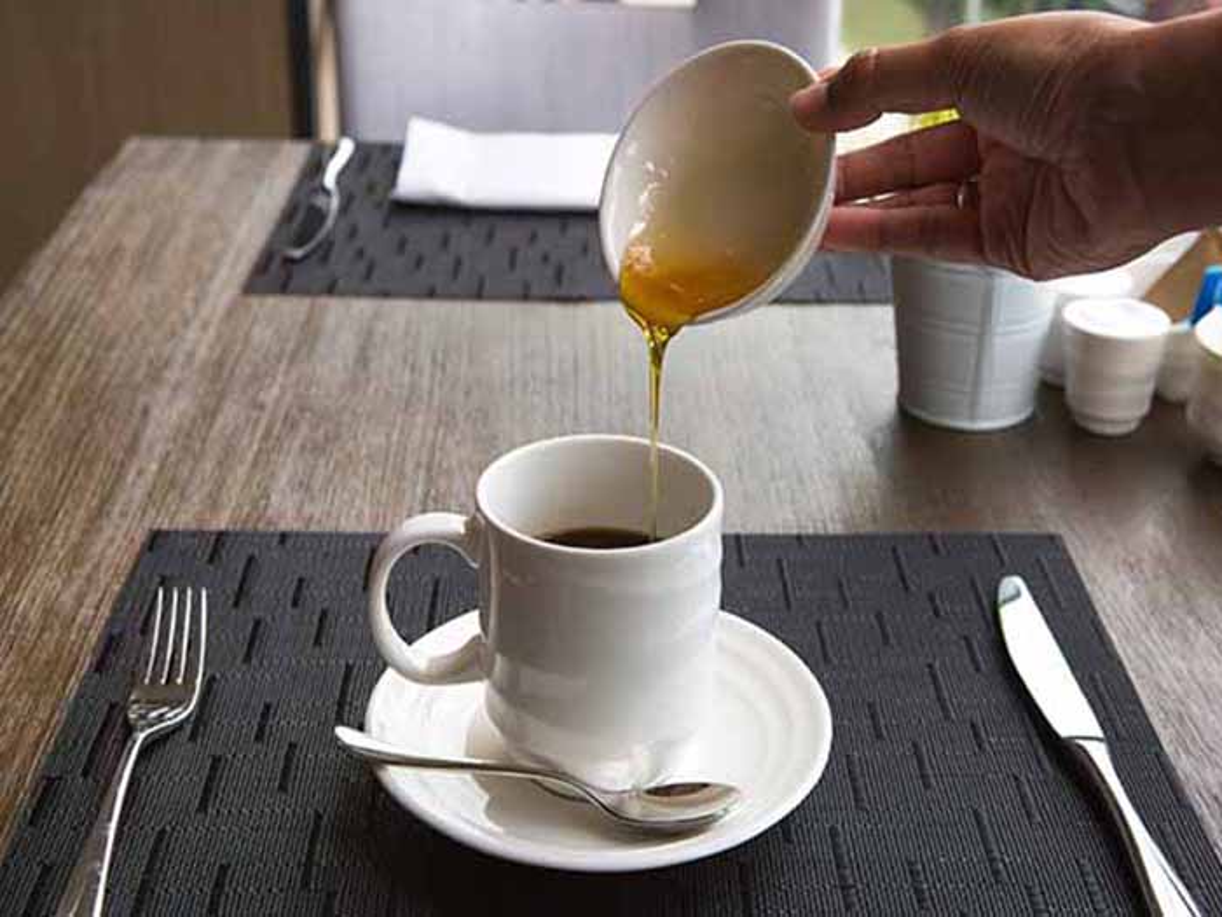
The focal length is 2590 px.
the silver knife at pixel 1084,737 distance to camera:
94.4cm.
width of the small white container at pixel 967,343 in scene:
8.1cm.
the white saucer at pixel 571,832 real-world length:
16.0cm.
